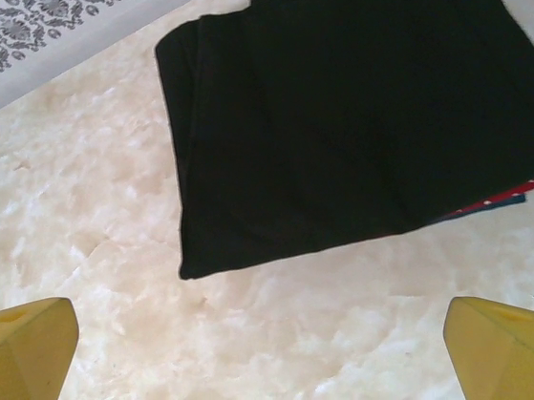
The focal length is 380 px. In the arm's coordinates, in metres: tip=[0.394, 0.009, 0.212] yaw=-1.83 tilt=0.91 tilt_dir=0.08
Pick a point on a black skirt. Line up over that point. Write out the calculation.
Black skirt: pixel (354, 105)
Where the gripper would land: (370, 325)
Gap right in the picture ≈ 0.016 m, after correcting for the viewing angle (in raw pixels, the point is left of the landing spot)
Gap up in the picture ≈ 0.125 m
Picture right, in the arm's axes = (cos(yaw), sin(yaw)) = (cos(-1.83), sin(-1.83)) = (-0.256, -0.967)
Picture up, in the arm's axes = (-sin(yaw), cos(yaw)) = (0.967, -0.256)
Move = gap right × picture right + gap up × picture up = 0.016 × (-0.256, -0.967) + 0.125 × (0.967, -0.256) = (0.117, -0.047) m
Target = tip + move = (0.394, 0.009) + (0.117, -0.047) = (0.511, -0.038) m
Length of the move = √(0.117² + (-0.047)²) = 0.126 m
Already lined up (within 0.02 m)? 0.126 ≥ 0.02, so no
